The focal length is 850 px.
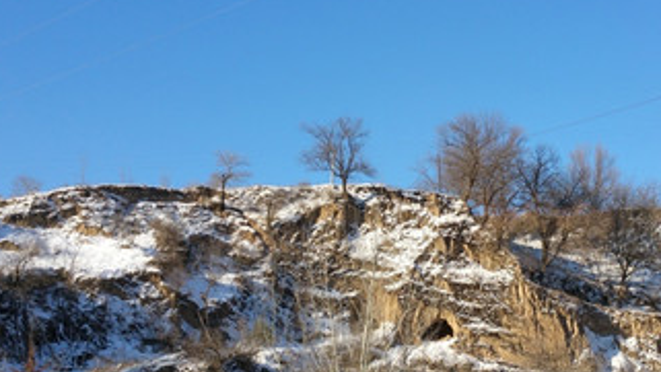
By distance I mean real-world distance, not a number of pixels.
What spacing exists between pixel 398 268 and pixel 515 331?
7.45 meters

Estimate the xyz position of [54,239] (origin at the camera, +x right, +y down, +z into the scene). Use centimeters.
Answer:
(-1450, 288, 4696)

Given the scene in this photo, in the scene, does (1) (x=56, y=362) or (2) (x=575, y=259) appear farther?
(2) (x=575, y=259)

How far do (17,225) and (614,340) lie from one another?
32.3m

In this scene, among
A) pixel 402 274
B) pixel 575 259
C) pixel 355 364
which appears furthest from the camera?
pixel 575 259

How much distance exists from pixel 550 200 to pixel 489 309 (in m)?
17.8

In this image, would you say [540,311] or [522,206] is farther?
[522,206]

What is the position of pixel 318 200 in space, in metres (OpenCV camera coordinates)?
(-0.70, 0.92, 53.17)

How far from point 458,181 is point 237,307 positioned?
65.0 ft

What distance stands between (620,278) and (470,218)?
36.3 feet

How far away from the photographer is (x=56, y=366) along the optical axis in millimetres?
36791

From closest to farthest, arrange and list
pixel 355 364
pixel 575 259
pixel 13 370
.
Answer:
1. pixel 355 364
2. pixel 13 370
3. pixel 575 259

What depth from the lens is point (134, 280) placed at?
42784 mm

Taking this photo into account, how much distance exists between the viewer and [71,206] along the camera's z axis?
5038cm

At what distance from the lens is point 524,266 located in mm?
49469

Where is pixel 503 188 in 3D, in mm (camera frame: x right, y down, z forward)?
(11323, 136, 54526)

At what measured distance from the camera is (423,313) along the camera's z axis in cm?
4045

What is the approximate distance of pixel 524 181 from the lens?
56.1 metres

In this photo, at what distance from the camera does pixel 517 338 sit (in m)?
39.5

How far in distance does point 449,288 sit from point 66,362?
1803cm

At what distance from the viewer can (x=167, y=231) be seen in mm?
47541

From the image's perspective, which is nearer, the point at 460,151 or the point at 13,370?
the point at 13,370

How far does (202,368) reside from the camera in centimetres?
3597
